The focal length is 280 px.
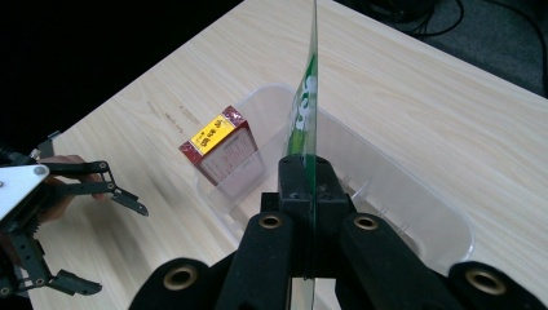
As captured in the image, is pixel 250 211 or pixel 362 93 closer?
pixel 250 211

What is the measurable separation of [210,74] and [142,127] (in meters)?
0.13

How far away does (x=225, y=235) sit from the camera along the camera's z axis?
32.3cm

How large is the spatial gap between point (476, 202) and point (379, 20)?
118.9 cm

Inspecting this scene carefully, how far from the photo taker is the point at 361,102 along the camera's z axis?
0.37 m

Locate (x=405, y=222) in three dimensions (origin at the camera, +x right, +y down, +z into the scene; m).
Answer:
(0.136, 0.070, 0.289)

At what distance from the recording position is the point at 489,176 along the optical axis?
301mm

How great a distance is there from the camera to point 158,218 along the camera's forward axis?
0.35m

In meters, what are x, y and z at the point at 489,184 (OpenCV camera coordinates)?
(0.230, 0.031, 0.297)

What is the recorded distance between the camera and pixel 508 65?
3.633ft

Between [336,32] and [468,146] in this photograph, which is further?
[336,32]

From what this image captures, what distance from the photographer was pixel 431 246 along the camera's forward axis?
0.27 metres

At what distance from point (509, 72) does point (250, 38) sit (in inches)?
45.34

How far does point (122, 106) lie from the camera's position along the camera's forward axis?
17.94 inches

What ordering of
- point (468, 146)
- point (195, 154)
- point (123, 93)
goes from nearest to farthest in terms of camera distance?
point (195, 154) < point (468, 146) < point (123, 93)

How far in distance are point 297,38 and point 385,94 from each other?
17.4 cm

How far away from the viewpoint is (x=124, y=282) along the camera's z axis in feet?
1.05

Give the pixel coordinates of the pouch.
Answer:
[308,109]
